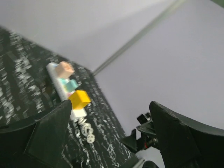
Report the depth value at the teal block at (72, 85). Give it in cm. 61.0 cm
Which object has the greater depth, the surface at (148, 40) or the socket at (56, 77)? the surface at (148, 40)
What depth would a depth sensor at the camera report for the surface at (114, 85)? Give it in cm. 104.5 cm
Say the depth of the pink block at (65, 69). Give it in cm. 60.0 cm
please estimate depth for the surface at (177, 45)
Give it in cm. 88.0 cm
